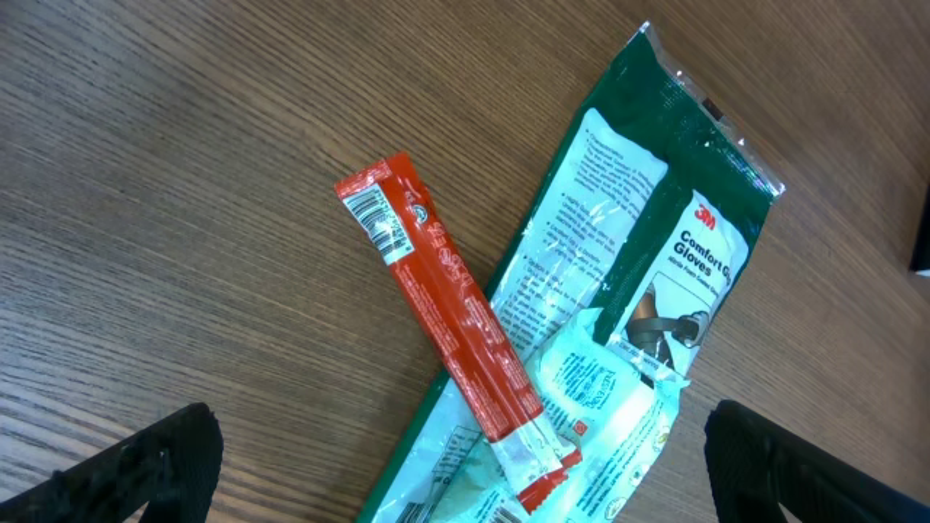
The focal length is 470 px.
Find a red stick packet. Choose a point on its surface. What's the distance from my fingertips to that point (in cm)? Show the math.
Where the fingertips would meet: pixel (462, 429), depth: about 9.5 cm
Red stick packet: pixel (382, 195), depth: about 19.2 cm
Ahead = object depth - fingertip depth = 19.2 - 9.5 = 9.7 cm
Right of the fingertips: about -3.3 cm
Down from the fingertips: about -6.1 cm
Straight-line distance = sqrt(ahead^2 + right^2 + down^2) = sqrt(9.7^2 + (-3.3)^2 + (-6.1)^2) = 11.9 cm
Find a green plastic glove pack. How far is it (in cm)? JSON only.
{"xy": [621, 268], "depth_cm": 23.0}
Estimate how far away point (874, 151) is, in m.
0.31
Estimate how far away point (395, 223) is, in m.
0.19
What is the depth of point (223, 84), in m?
0.17
